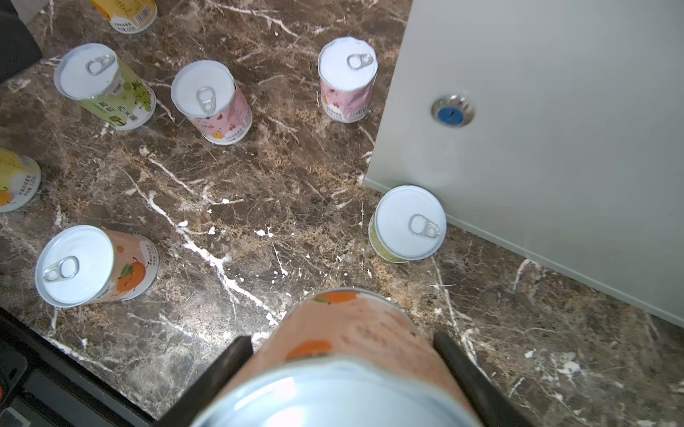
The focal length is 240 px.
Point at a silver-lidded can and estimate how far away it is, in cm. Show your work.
Pixel: (347, 59)
Endpoints: (320, 79), (374, 79)
Size in the image = 374 − 320 = 54 px
Physical size ≈ 6.6 cm
Depth = focal length × physical size / size in the image = 240 × 6.6 / 54 = 29.3 cm
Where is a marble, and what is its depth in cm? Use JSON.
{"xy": [271, 199], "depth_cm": 31.9}
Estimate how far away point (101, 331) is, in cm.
28.1
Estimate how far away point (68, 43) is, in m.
0.373
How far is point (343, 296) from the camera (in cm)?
9.4
